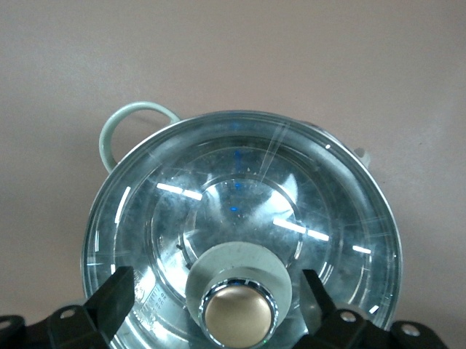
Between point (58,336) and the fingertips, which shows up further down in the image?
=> Point (58,336) is further down in the image.
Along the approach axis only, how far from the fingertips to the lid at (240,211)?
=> Estimated 14.3 centimeters.
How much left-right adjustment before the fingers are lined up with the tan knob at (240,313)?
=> That's 1.3 centimeters to the right.
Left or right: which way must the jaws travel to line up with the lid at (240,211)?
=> Hmm, right.
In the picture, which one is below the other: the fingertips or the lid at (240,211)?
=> In the picture, the fingertips are below the lid at (240,211).
